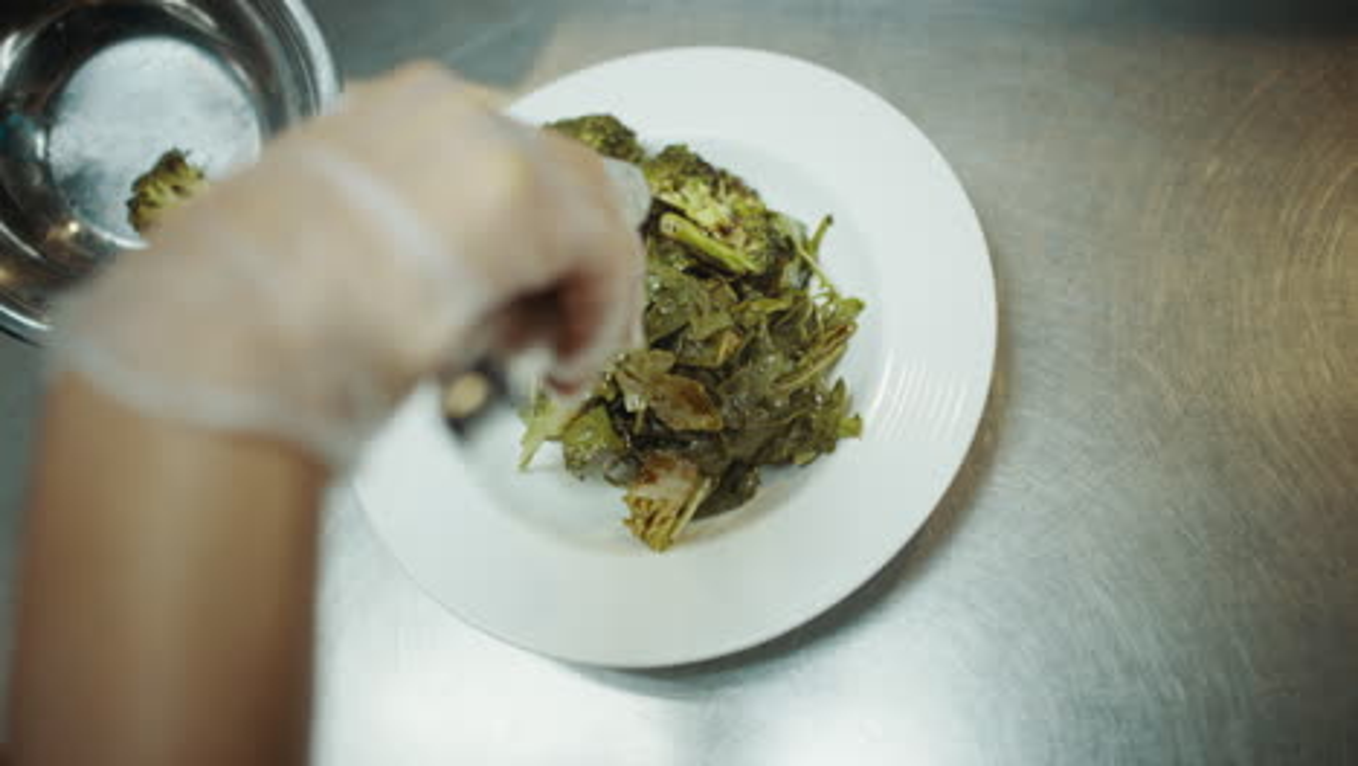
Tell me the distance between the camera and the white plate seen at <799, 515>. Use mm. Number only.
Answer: 470
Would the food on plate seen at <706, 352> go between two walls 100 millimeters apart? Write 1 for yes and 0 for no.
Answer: 0
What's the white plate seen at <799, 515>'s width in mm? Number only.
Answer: 270
